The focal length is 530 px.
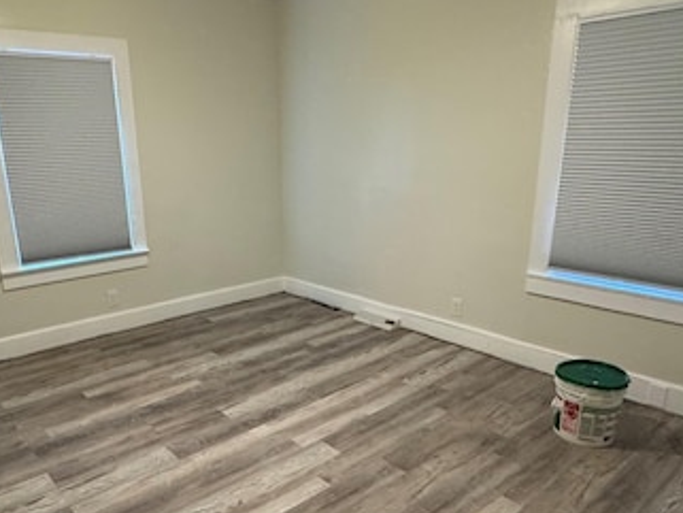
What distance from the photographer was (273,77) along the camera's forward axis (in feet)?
15.5

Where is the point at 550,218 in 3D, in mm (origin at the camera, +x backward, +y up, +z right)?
(-3309, 199, 1194)

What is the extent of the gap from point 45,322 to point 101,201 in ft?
3.24

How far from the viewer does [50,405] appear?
2819 millimetres

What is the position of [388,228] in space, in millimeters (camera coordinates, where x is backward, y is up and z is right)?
(-4181, 186, 322)

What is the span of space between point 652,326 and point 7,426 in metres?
3.51

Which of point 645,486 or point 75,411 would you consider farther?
point 75,411

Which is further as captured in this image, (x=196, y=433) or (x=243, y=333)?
(x=243, y=333)

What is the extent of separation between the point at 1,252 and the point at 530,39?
356 centimetres

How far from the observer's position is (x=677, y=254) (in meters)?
2.91

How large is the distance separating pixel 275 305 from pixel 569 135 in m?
2.66

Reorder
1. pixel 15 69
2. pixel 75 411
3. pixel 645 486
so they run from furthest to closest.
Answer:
pixel 15 69 > pixel 75 411 > pixel 645 486

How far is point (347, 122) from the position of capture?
4.32 metres

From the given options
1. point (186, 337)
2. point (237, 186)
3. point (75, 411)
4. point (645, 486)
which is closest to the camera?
point (645, 486)

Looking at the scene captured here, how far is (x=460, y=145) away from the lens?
3.64 meters

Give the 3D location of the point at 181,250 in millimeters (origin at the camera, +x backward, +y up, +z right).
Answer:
(-4330, 33, -1375)

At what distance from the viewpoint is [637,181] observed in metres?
2.98

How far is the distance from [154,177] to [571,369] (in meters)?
3.17

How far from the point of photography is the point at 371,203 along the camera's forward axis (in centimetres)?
427

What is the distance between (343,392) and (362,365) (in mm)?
415

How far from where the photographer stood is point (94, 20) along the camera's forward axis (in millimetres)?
3589

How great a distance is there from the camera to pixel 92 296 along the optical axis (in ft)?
12.6
